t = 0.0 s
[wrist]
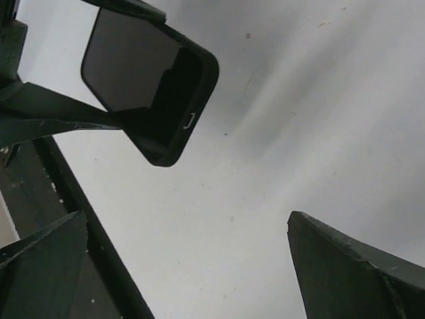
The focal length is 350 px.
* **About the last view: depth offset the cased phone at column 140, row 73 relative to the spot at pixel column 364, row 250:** 140 mm.
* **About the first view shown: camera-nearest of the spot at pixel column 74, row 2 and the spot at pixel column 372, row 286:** The spot at pixel column 372, row 286.
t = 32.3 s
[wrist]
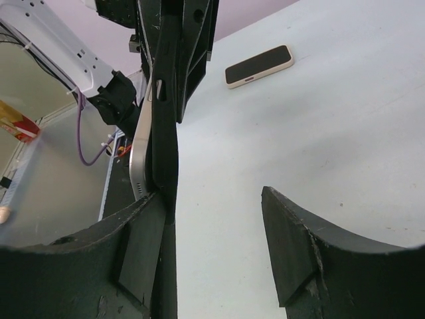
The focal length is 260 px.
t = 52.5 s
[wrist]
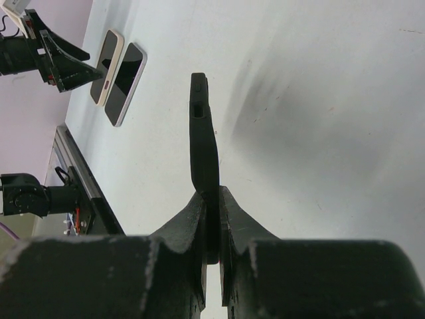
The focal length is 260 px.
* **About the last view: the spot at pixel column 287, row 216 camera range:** 235 mm.
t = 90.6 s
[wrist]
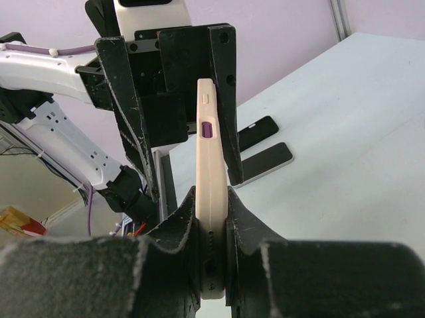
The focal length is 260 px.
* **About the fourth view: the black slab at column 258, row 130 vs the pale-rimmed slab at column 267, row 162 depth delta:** 102 mm.
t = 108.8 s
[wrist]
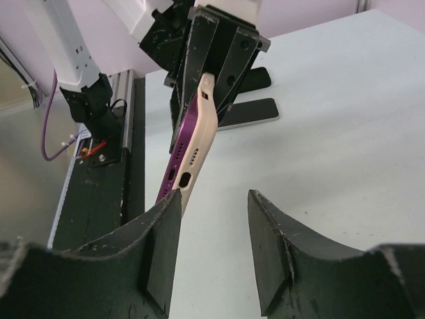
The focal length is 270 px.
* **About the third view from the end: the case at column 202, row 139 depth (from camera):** 128 mm.
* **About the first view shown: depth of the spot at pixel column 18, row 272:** 85 mm.
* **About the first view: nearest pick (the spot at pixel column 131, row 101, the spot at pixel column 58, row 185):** The spot at pixel column 131, row 101.
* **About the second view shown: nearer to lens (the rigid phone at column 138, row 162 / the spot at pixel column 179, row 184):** The rigid phone at column 138, row 162.
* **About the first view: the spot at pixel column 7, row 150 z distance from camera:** 503 mm.
